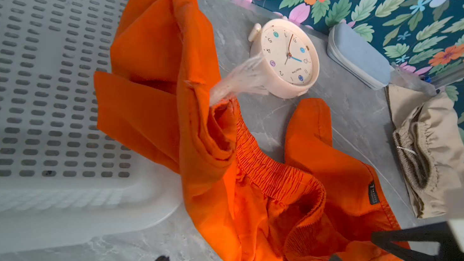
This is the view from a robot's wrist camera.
Tell me the distance from the viewpoint to the beige shorts.
19.4 inches
What does the blue case measure lengthwise?
7.1 inches
How far is the round alarm clock at pixel (286, 58) located from the white perforated basket at pixel (42, 87)?
12.8 inches
